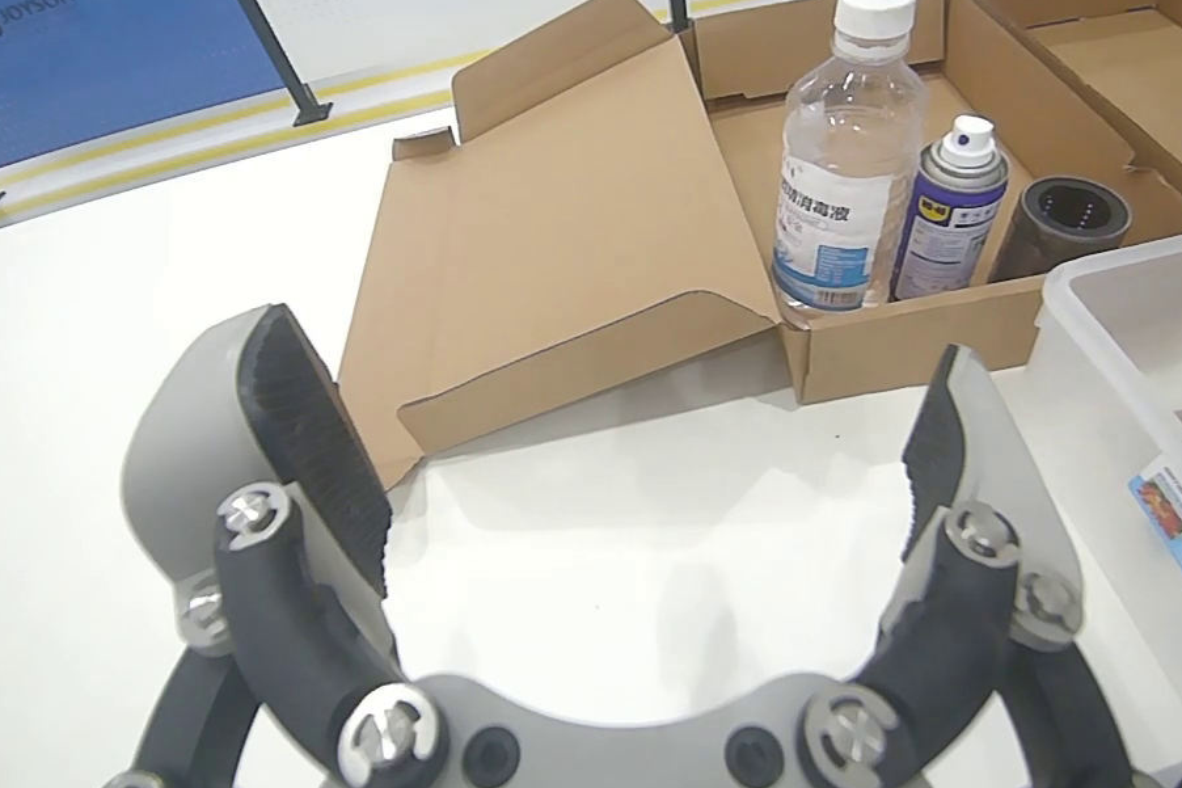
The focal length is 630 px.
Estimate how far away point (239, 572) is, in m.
0.08
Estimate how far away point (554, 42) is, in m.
0.50
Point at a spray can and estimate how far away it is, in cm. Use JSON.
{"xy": [965, 169], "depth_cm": 29.5}
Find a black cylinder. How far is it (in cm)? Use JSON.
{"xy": [1063, 216], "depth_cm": 31.8}
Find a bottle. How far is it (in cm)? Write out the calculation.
Location: (853, 116)
Opposite edges: (784, 141), (918, 154)
Apparent size = sqrt((918 - 784)**2 + (154 - 141)**2) = 135 px
Physical size ~ 5.9 cm
Distance from the camera = focal length * physical size / apparent size = 630 * 5.9 / 135 = 27.5 cm
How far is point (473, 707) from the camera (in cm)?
6.3
